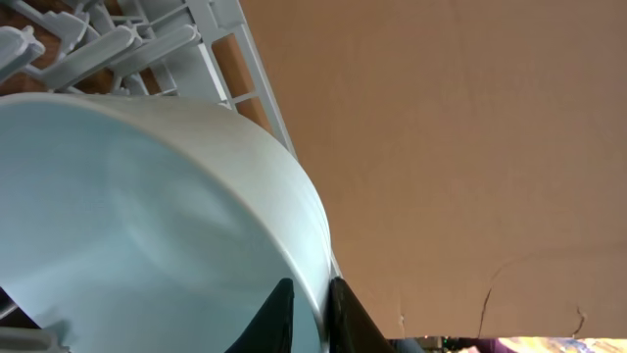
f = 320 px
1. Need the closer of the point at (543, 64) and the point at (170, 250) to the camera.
The point at (170, 250) is the nearer one.
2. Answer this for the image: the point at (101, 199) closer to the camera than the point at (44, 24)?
yes
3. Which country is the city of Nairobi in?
Nairobi is in Kenya.
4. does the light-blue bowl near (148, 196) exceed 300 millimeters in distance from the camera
no
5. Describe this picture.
A close-up shows a pale bowl in a white plastic rack, with dark gripper tips at its rim and a plain brown surface behind.
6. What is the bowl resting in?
A white plastic rack
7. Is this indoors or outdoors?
Indoors
